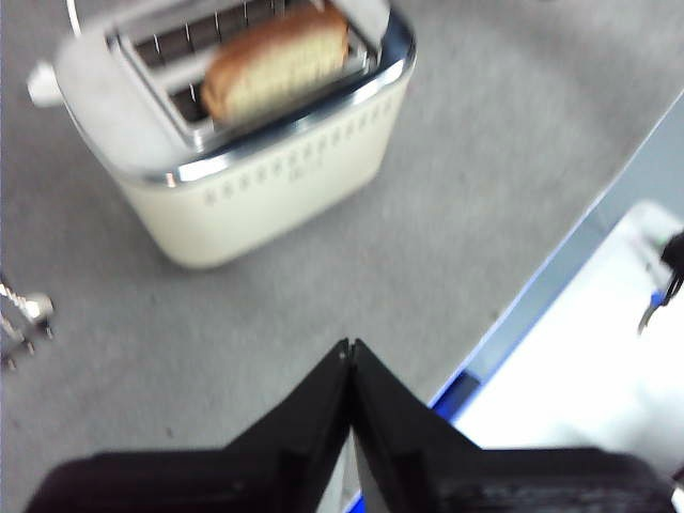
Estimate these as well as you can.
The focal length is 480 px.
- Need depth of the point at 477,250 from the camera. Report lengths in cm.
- I'd say 51.8 cm.
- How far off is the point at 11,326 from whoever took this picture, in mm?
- Its depth is about 430 mm.
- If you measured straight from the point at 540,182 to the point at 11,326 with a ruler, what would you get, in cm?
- Roughly 55.4 cm in a straight line.
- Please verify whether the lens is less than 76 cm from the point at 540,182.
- yes
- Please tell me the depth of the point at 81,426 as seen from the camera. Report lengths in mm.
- It's roughly 408 mm from the lens.
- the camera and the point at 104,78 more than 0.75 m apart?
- no
